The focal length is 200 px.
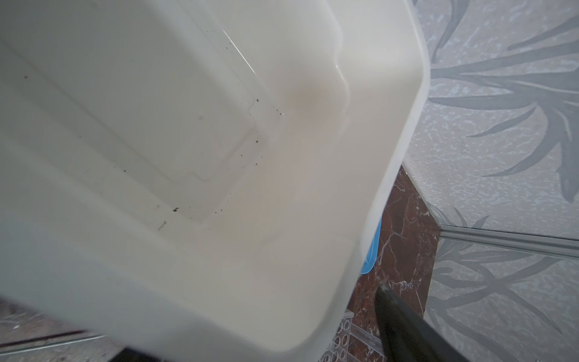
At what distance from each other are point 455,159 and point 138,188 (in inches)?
23.59

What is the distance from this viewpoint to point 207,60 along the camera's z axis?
0.750ft

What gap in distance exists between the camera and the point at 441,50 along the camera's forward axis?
0.33m

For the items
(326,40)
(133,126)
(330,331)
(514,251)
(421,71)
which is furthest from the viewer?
(514,251)

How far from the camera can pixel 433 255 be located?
595 millimetres

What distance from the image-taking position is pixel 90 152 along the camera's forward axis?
17.1cm

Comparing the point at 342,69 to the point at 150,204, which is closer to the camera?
the point at 150,204

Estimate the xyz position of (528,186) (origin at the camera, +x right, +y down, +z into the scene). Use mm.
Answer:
(519, 13, 437)

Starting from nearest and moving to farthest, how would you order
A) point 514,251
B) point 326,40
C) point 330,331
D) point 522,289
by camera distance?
point 330,331 < point 326,40 < point 522,289 < point 514,251

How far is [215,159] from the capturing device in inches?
9.07

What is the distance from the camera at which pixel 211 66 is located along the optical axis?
231 millimetres

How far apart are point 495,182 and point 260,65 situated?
0.57 m

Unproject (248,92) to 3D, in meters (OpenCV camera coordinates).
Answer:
(-0.050, -0.104, 0.256)

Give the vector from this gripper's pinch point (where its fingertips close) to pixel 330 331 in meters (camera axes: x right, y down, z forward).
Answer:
(0.022, 0.019, 0.007)

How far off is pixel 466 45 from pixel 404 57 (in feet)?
0.78

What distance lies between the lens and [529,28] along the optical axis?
26.6 cm

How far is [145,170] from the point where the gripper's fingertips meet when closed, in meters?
0.18

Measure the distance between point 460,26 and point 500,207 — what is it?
1.490ft

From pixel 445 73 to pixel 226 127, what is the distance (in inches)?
14.88

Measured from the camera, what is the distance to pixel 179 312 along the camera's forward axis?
0.08 m

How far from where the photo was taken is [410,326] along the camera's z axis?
0.07m

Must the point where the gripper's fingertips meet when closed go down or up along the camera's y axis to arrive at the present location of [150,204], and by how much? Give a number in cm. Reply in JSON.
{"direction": "up", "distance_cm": 2.9}

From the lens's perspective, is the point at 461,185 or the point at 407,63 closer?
the point at 407,63

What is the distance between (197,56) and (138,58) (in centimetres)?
5.6

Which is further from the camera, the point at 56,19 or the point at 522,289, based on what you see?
the point at 522,289

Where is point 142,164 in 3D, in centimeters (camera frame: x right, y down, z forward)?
(-13.7, -1.4, 19.1)

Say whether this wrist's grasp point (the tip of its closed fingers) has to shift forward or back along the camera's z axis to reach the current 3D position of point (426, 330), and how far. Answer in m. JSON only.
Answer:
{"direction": "back", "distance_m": 0.029}
